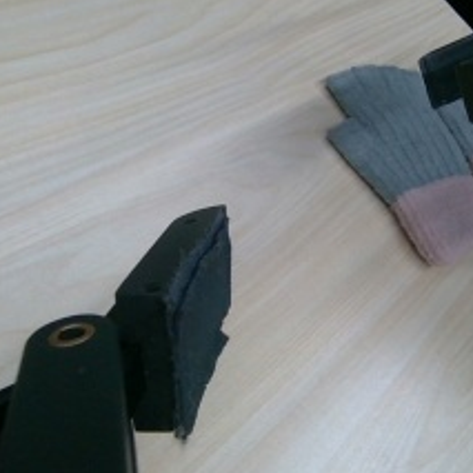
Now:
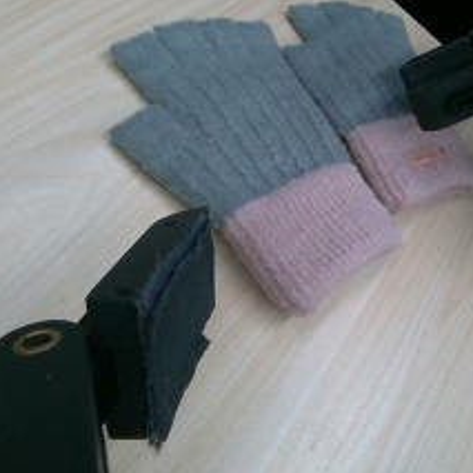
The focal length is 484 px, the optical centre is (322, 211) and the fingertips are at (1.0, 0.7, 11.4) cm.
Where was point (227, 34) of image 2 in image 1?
[395, 77]
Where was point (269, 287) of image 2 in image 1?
[421, 244]
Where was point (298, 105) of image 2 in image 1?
[439, 132]
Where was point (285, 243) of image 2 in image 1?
[434, 218]
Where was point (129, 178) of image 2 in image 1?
[335, 163]
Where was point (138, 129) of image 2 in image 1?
[343, 132]
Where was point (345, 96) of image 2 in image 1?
[470, 130]
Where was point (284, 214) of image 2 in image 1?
[432, 201]
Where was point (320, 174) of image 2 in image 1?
[453, 179]
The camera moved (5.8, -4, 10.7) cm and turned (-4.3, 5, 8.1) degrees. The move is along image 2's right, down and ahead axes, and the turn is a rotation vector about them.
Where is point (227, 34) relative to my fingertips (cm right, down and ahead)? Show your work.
In image 1: (395, 77)
Lens distortion: small
Without the rotation = (395, 77) rotated by (4.3, -5, -8.1) degrees = (331, 32)
Disparity in x = 331 - 227 = 104 px
Pixels from centre = 331 - 322 = 9 px
Depth = (focal length × move right - pixels from centre × move ahead) / disparity = (484 × 5.8 - 9 × 10.7) / 104 = (2807.2 - 96.3) / 104 = 2710.9 / 104 = 26.1 cm
Right of the camera = (x - centre x) × depth / focal length = (227 - 322) × 26.1 / 484 = -5.1 cm
Down from the camera = (y - centre y) × depth / focal length = (34 - 211) × 26.1 / 484 = -9.5 cm
Offset = (right, down, depth) - fingertips = (-5.1, -9.5, 26.1) - (1.0, 0.7, 11.4) = (-6.1, -10.2, 14.7) cm
Between the fingers? no
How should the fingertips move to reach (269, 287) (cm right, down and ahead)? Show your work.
In image 1: (421, 244)
Lens distortion: small
Without the rotation = (421, 244) rotated by (4.3, -5, -8.1) degrees = (379, 196)
Disparity in x = 379 - 269 = 110 px
Pixels from centre = 379 - 322 = 57 px
Depth = (focal length × move right - pixels from centre × move ahead) / disparity = (484 × 5.8 - 57 × 10.7) / 110 = (2807.2 - 609.9) / 110 = 2197.3 / 110 = 20.0 cm
Right of the camera = (x - centre x) × depth / focal length = (269 - 322) × 20.0 / 484 = -2.2 cm
Down from the camera = (y - centre y) × depth / focal length = (287 - 211) × 20.0 / 484 = 3.1 cm
Offset = (right, down, depth) - fingertips = (-2.2, 3.1, 20.0) - (1.0, 0.7, 11.4) = (-3.2, 2.4, 8.6) cm
Between the fingers? no
